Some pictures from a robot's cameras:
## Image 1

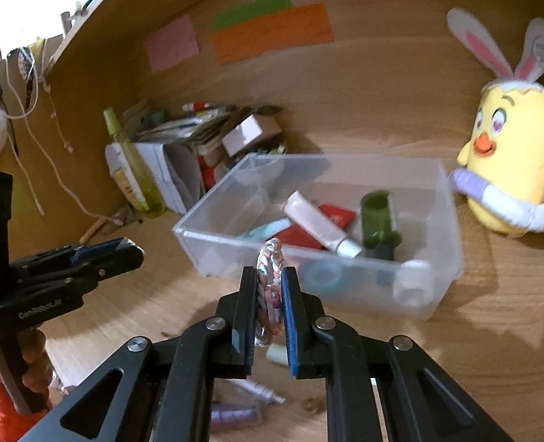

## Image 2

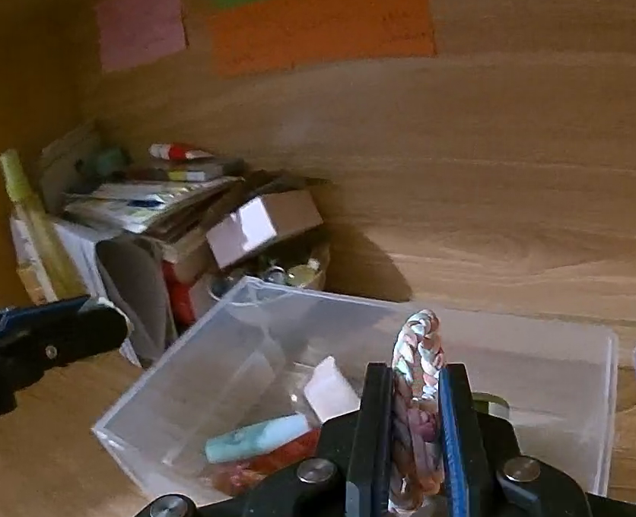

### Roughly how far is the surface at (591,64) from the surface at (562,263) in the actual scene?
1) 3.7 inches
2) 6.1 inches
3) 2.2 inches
2

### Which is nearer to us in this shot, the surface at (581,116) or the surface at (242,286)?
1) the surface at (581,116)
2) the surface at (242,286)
1

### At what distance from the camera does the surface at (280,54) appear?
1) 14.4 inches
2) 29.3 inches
1

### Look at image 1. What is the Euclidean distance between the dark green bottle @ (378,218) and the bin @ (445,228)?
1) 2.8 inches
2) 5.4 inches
1

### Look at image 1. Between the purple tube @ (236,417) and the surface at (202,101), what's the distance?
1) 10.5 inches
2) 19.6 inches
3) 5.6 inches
2

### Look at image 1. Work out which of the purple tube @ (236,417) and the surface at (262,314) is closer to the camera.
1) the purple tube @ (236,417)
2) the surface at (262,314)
2

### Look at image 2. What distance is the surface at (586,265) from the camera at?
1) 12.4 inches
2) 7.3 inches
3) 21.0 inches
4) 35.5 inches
1

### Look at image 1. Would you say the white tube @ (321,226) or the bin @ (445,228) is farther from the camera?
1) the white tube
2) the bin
1

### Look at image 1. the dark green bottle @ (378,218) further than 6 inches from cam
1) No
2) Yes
2

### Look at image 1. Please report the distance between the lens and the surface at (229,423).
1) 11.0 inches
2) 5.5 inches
2

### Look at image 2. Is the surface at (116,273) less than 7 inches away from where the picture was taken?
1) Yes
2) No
2

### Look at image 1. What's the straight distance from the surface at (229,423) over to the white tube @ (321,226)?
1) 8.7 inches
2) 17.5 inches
1

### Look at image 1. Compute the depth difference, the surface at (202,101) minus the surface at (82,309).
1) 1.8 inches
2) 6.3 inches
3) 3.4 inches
2

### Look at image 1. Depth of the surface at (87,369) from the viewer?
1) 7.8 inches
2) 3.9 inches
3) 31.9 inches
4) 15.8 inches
1

